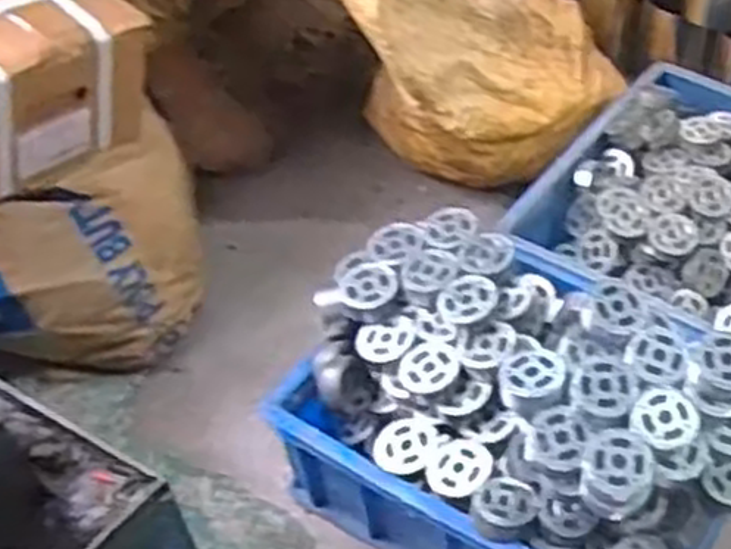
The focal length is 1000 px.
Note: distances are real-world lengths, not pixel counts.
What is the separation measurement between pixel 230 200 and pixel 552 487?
2.207 ft

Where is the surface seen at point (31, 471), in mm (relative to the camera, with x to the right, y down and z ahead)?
(-213, 133, 758)

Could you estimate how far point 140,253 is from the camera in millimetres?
1132

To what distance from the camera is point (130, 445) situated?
1.13 meters

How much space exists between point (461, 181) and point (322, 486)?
450mm

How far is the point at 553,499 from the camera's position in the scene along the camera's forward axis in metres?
0.82

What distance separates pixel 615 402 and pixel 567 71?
62.7 centimetres

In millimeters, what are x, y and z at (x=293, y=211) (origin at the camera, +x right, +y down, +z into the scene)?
(-79, -79, 1317)

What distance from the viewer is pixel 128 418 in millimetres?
1152

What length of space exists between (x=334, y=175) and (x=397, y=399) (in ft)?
1.67

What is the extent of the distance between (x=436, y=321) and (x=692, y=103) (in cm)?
52.9

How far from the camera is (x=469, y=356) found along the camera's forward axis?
894 mm

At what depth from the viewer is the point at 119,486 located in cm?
77.3

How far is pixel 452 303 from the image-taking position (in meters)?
0.92

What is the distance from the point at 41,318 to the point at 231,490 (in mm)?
253

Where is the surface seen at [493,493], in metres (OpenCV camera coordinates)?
(0.110, 0.185, 0.845)

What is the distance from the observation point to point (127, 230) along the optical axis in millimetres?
1115

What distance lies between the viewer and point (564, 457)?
0.77 metres
